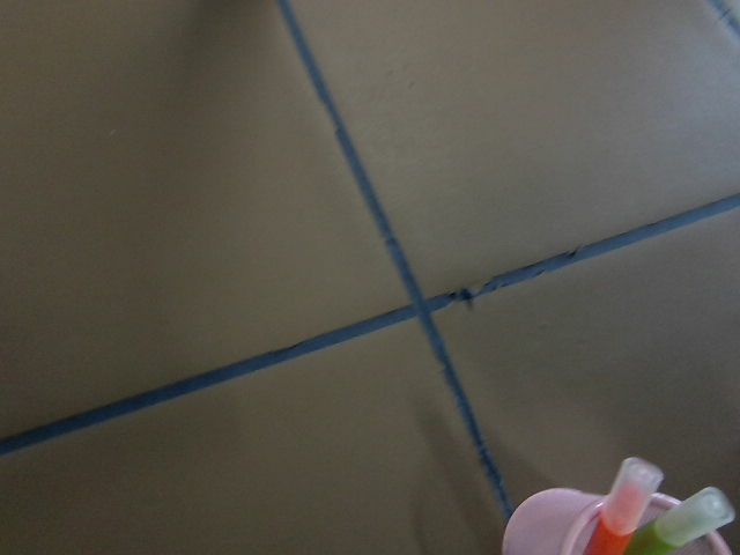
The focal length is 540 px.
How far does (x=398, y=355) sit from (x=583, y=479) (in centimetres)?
14.7

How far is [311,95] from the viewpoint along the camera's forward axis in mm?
443

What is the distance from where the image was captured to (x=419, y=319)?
1.263 ft

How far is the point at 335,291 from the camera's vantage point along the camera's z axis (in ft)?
1.271

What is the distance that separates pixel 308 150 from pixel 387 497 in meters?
0.262

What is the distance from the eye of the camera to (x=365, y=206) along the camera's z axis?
16.22 inches

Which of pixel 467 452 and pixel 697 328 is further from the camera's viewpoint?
pixel 697 328

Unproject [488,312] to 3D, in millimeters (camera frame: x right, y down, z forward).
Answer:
(85, 23, 390)

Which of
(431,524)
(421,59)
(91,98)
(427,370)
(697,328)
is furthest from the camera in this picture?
(421,59)

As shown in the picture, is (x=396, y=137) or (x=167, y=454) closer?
(x=167, y=454)

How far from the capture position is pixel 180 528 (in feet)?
1.084

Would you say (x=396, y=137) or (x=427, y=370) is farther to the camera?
(x=396, y=137)

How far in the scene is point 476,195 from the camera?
42.2 cm

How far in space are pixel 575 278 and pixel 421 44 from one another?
0.241 metres

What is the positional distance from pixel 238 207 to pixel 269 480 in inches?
7.71

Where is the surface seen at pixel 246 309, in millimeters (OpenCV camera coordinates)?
(-87, 20, 379)

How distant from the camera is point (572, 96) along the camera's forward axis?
0.461m

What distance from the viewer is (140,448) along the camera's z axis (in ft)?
1.128

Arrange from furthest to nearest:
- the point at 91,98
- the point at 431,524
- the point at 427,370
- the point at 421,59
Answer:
1. the point at 421,59
2. the point at 91,98
3. the point at 427,370
4. the point at 431,524

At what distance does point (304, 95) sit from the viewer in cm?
44.3

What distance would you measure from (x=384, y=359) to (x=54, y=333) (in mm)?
225

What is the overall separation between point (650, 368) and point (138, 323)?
1.188 ft

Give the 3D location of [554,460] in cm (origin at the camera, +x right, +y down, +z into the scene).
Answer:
(12.3, 12.0, 35.9)
